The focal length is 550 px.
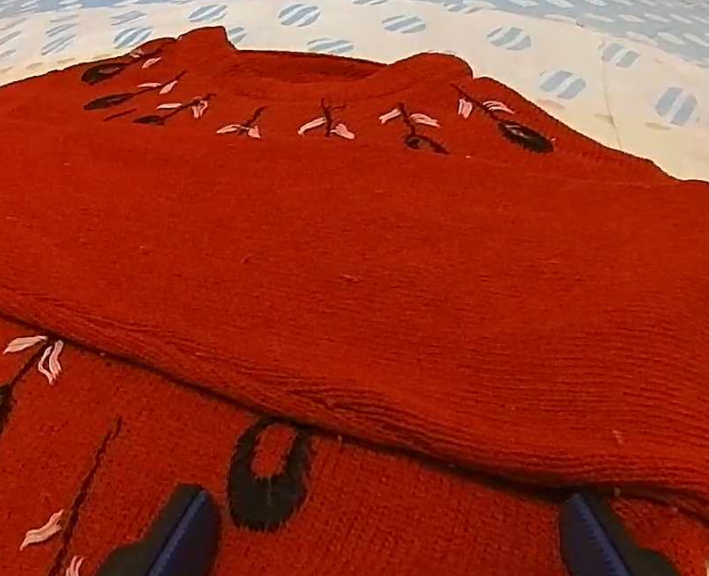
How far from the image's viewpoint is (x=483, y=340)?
0.446 feet

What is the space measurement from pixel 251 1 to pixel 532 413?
1.298 ft

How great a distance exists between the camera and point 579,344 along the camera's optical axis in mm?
133

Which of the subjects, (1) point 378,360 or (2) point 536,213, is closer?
(1) point 378,360

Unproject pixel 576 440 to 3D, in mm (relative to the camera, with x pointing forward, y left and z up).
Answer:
(110, -49, -33)

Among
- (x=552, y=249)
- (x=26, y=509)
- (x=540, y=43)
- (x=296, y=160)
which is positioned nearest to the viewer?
(x=26, y=509)

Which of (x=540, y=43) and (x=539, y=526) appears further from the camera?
(x=540, y=43)

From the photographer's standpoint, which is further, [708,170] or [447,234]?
[708,170]

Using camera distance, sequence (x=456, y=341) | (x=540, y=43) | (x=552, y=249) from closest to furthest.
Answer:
(x=456, y=341) < (x=552, y=249) < (x=540, y=43)

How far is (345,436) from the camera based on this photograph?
0.391ft

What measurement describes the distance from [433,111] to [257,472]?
190 millimetres

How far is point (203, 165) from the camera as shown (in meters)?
0.20

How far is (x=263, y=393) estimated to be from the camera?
123 mm

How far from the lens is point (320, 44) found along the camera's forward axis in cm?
32.2

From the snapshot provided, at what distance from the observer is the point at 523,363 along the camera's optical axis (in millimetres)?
129

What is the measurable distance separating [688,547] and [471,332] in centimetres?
7.6

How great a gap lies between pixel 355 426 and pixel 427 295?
46 mm

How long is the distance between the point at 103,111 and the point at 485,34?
24.1cm

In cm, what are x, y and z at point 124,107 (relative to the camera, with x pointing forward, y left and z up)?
(25.2, 11.7, 9.4)

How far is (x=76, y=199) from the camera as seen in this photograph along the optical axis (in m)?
0.18

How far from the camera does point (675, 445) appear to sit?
0.350 feet

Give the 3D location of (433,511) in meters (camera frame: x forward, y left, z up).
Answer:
(0.105, -0.016, -0.046)

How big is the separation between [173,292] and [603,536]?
123mm
